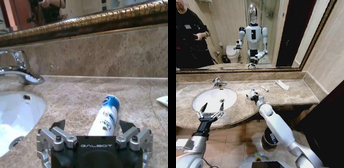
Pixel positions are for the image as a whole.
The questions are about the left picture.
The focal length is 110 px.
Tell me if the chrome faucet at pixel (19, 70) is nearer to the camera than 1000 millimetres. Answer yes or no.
yes
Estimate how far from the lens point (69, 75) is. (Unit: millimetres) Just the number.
521
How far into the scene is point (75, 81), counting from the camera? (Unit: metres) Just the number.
0.464
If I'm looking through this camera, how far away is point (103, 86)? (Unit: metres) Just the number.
0.392
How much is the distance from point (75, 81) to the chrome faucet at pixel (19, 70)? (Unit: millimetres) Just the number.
239
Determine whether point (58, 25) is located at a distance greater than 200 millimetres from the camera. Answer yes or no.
yes
